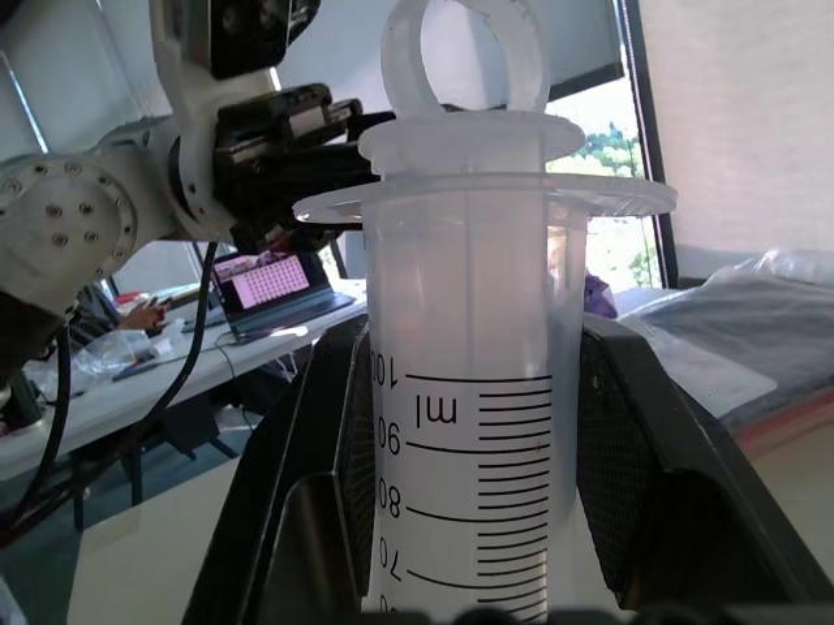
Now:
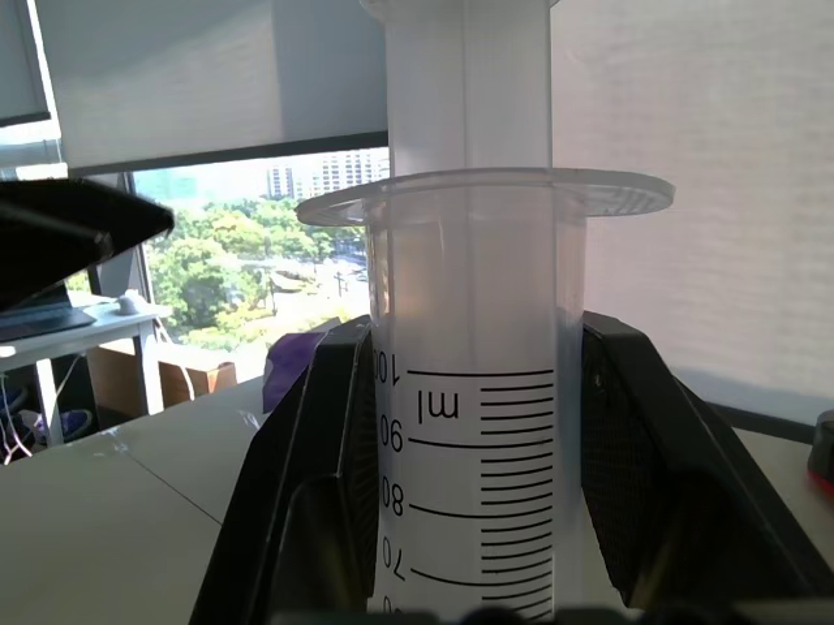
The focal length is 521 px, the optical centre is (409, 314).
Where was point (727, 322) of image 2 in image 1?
out of view
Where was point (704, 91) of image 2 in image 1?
out of view
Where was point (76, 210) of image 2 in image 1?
hidden
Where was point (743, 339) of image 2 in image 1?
out of view
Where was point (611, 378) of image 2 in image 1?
on the gripper
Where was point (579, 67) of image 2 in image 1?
out of view
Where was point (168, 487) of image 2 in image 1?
hidden
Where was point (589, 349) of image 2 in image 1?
on the gripper
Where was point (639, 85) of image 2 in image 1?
out of view
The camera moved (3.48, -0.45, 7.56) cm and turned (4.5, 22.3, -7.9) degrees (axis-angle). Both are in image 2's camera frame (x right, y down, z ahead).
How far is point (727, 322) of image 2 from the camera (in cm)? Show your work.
Match in image 1: out of view, so can't triangulate
Depth by eye ≈ 62.3 cm
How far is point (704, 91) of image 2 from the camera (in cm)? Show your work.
Match in image 1: out of view, so can't triangulate
Depth by eye ≈ 56.7 cm
